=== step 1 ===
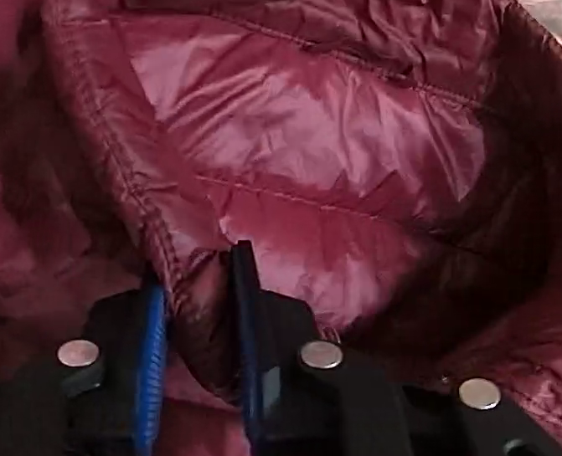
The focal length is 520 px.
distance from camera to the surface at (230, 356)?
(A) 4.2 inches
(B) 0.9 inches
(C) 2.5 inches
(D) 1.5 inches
A
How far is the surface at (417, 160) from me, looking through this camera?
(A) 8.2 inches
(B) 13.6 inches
A
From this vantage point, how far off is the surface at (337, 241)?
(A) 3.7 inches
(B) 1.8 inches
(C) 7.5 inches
C
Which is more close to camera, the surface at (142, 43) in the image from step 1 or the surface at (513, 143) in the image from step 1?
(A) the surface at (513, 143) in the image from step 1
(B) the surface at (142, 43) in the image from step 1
B
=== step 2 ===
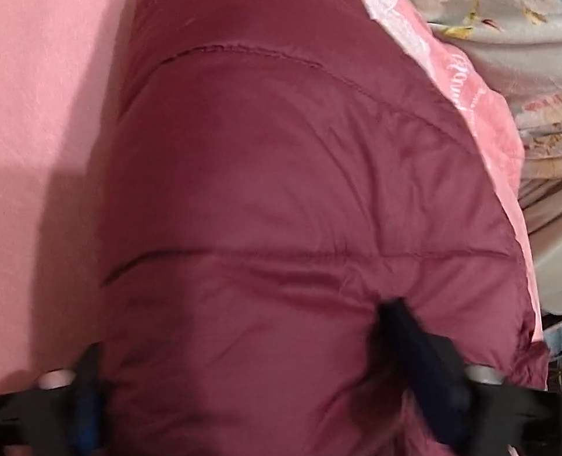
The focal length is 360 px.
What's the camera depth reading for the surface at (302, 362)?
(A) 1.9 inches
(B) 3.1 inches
B
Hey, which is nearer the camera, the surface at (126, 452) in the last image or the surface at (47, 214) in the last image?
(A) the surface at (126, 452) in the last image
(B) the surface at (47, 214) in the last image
A
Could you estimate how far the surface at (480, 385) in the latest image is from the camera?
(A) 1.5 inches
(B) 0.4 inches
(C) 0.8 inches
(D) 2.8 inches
D
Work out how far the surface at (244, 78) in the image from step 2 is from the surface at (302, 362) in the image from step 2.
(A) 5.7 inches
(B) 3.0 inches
B
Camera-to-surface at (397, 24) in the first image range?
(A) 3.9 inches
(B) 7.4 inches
B
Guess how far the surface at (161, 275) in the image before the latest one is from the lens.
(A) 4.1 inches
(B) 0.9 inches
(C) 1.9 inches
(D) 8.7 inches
A
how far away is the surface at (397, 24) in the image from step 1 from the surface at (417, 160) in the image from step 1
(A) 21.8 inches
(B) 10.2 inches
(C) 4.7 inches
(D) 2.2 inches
D
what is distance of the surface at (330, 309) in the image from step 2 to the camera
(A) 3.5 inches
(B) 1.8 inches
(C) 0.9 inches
A
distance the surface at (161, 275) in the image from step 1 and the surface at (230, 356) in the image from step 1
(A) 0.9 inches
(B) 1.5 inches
A
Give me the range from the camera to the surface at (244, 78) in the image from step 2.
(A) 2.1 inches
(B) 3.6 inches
B
